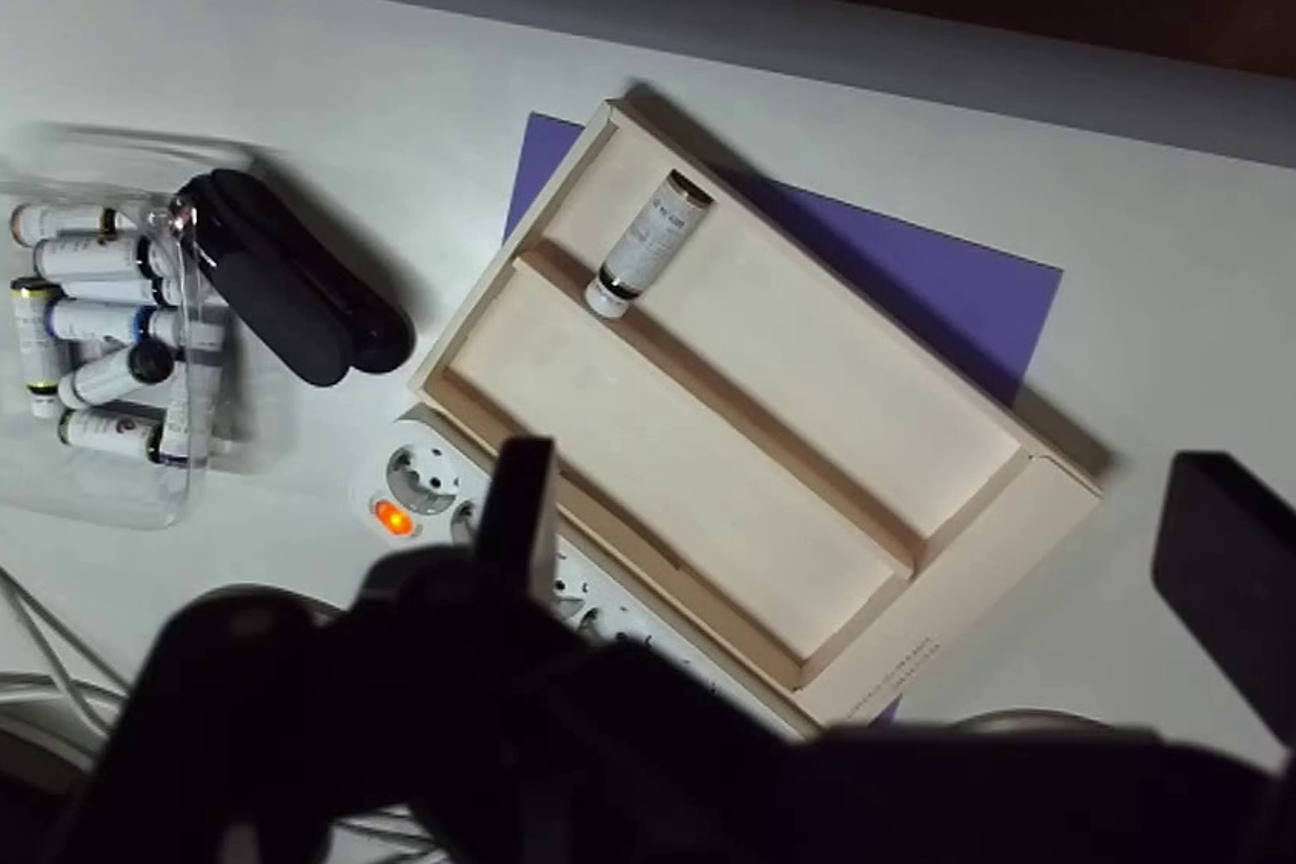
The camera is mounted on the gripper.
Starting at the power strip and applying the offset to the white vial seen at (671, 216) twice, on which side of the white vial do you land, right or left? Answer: right
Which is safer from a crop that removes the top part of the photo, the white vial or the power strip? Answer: the power strip
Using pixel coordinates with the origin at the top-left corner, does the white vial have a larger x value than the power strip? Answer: yes
